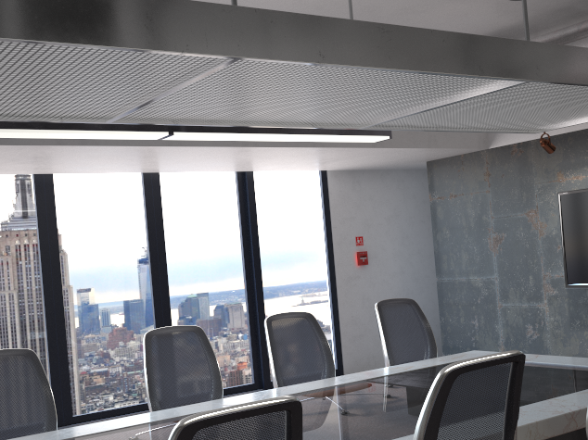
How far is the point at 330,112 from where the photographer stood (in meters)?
4.54

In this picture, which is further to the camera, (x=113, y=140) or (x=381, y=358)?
(x=381, y=358)

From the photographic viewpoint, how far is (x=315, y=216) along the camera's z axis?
9.97m

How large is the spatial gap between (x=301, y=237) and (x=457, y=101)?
557cm

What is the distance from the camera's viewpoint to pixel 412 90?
4.08 metres

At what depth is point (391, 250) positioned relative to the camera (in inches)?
415

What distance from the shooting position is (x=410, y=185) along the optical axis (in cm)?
1081

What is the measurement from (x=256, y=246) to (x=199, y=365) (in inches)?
173

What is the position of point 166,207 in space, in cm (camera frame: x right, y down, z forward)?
(-138, -13, 896)

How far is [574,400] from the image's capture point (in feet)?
12.6

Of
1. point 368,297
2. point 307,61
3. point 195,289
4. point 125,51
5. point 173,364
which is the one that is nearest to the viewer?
point 125,51

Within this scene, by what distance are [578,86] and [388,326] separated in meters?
2.30

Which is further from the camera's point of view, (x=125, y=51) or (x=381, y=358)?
(x=381, y=358)

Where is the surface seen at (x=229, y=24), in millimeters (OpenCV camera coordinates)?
(-236, -718, 3058)

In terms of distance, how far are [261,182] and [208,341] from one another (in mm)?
4536

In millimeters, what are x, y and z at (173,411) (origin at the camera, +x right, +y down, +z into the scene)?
(-657, 1050, 4477)

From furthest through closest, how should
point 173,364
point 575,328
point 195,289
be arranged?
point 195,289
point 575,328
point 173,364

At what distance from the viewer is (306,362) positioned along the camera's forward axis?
5.44 m

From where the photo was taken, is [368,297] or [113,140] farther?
[368,297]

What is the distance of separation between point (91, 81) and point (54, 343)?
5.34 m

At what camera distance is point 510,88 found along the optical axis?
424 cm

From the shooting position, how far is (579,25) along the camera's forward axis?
6.44 m

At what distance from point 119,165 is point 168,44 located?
5.07 meters
